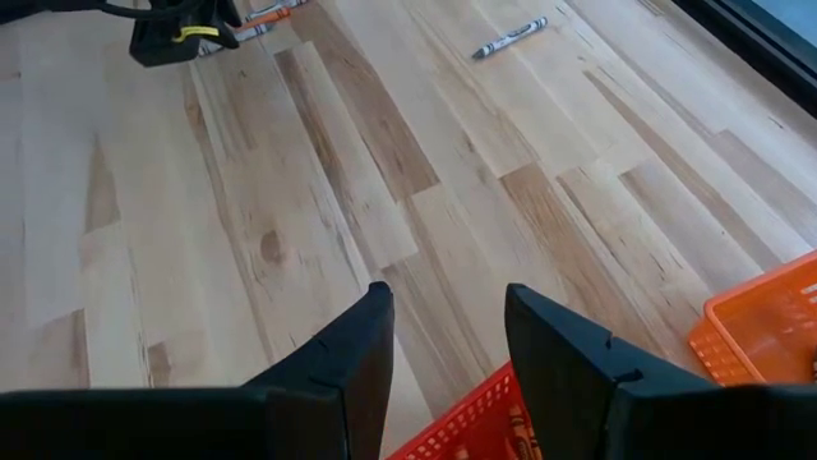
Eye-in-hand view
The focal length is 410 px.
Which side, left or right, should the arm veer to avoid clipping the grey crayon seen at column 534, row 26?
left
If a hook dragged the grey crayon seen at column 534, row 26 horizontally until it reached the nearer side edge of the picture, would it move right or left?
right
